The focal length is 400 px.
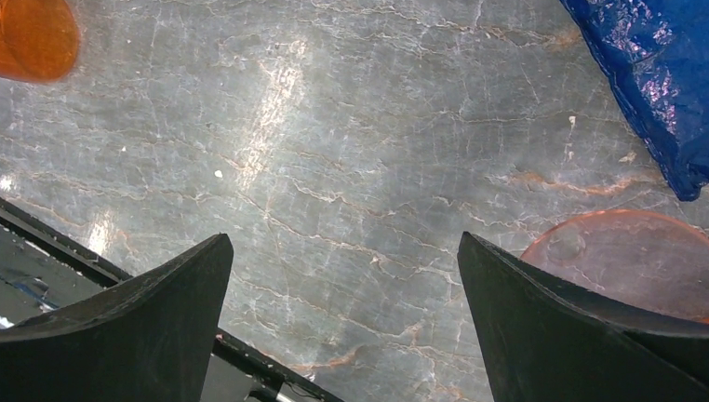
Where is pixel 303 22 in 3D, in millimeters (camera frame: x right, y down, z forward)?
(-39, -138, 307)

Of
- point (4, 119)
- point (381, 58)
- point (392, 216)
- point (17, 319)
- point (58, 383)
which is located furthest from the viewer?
point (17, 319)

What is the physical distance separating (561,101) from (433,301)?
18.8cm

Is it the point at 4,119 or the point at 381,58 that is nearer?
the point at 381,58

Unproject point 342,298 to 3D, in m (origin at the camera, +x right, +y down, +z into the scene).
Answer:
(-0.011, 0.088, 0.367)

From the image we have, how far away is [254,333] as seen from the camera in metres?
0.399

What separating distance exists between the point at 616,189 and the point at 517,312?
24.9 cm

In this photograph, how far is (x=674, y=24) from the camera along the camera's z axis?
0.738 ft

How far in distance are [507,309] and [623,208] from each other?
0.249 m

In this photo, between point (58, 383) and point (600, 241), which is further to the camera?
point (600, 241)

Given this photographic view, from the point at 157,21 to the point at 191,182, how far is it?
0.139 m

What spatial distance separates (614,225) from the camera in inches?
11.88

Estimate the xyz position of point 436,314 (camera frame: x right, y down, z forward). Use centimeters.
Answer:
(7.2, 9.9, 35.2)

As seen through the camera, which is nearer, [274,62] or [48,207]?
[274,62]

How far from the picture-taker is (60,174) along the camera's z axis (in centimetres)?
39.5

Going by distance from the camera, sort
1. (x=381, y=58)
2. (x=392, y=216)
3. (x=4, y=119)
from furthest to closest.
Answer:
(x=4, y=119) > (x=392, y=216) > (x=381, y=58)

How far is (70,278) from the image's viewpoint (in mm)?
428

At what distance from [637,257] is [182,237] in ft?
1.275

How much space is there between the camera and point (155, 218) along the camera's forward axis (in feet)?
1.264

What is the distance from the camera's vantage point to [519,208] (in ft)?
1.026

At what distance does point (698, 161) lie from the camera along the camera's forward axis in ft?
0.842

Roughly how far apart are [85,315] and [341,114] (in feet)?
0.864

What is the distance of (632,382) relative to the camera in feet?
0.200
